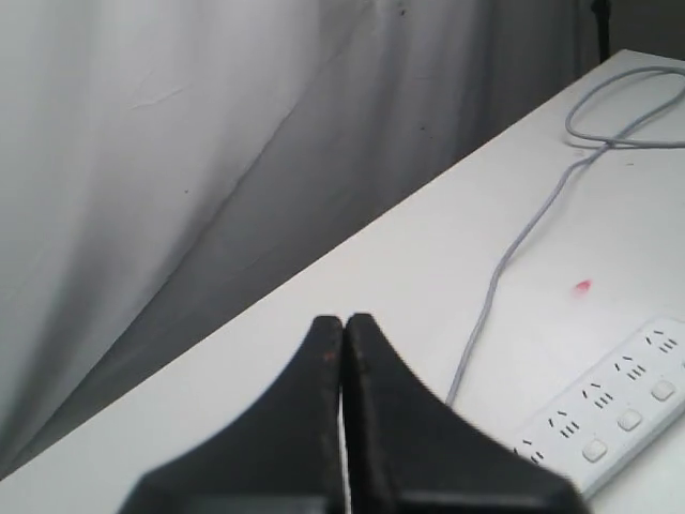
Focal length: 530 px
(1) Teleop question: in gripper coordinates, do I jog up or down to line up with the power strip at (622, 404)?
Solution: Down.
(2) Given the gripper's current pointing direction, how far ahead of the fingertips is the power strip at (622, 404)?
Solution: 0.283 meters.
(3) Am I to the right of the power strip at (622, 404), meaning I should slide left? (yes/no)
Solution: No.
